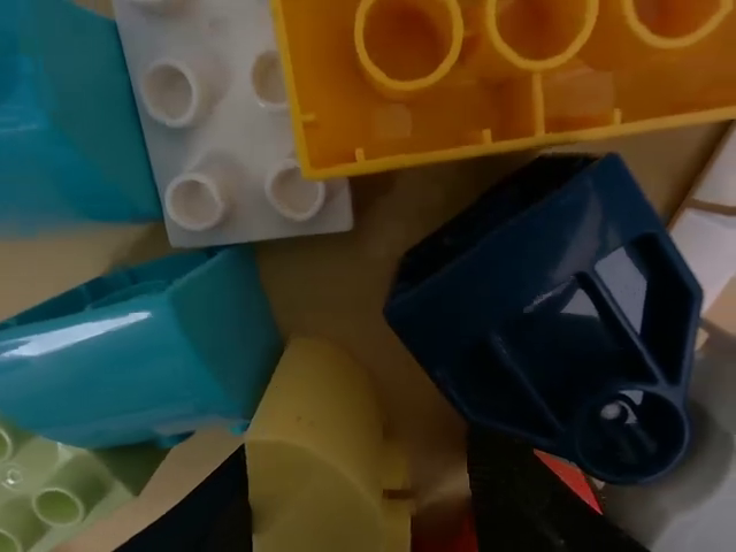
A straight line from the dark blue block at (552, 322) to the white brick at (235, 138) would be 5.3 centimeters long.
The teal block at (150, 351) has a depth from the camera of 5.7 centimeters.
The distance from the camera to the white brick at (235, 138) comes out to 6.8 centimeters.
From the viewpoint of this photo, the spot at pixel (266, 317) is 8.6 centimeters away.
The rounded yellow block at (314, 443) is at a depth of 6.1 centimeters.
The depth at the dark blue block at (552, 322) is 5.5 centimeters.
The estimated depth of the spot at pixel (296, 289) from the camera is 8.8 centimeters.
